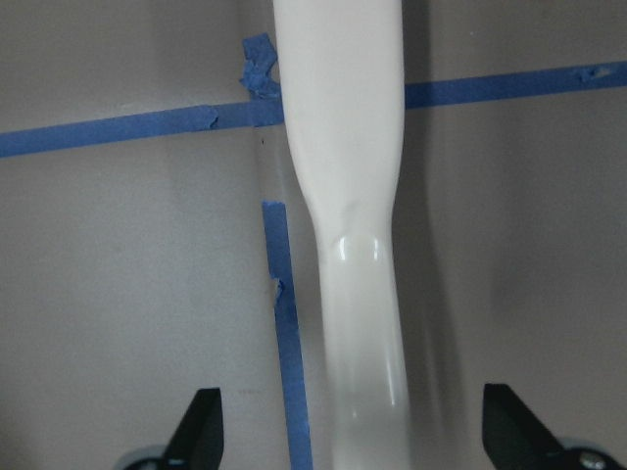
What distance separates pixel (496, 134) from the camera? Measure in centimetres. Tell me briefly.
Approximately 18.9 centimeters.
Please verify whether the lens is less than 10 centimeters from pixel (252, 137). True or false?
False.
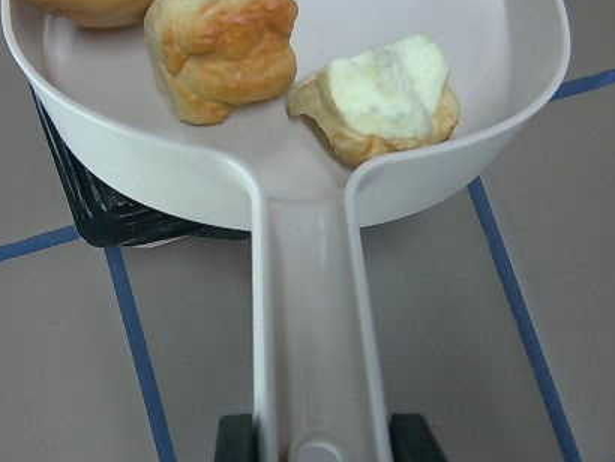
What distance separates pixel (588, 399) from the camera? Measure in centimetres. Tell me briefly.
Approximately 44.4 centimeters.
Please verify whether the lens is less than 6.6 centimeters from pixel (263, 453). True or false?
False.
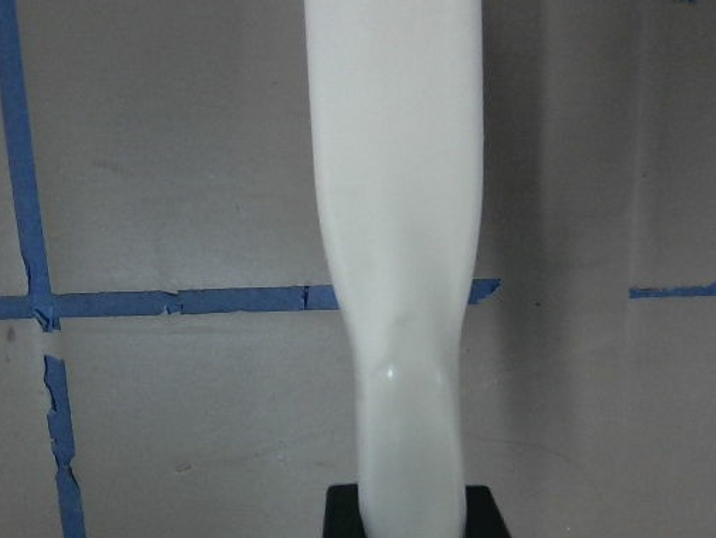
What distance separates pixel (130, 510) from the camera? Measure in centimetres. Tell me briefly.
Approximately 28.3 centimeters.
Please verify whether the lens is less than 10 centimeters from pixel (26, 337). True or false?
False.
